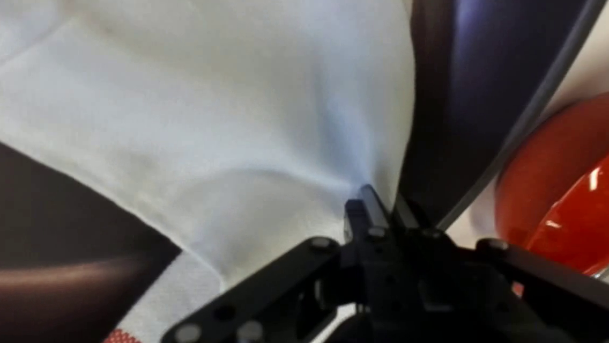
Looking at this photo, what's the depth of the spot at pixel (342, 189)? 17.5 cm.
which is deeper the spot at pixel (524, 254) or the spot at pixel (178, 94) The spot at pixel (178, 94) is deeper.
What depth would a depth sensor at the camera report for the spot at pixel (208, 30)? The spot at pixel (208, 30) sits about 14.1 cm away.
The spot at pixel (202, 185) is how far from the camera? It's about 16.7 cm away.
Which is further off, the spot at pixel (248, 288) or the spot at pixel (220, 116)? The farther one is the spot at pixel (220, 116).
How far does the spot at pixel (524, 254) sit from the spot at pixel (220, 116)? Straight line: 11.5 cm.
How far would I have to move to get from the spot at pixel (248, 288) to the spot at pixel (208, 30) in a straight line? It comes to 9.3 cm.
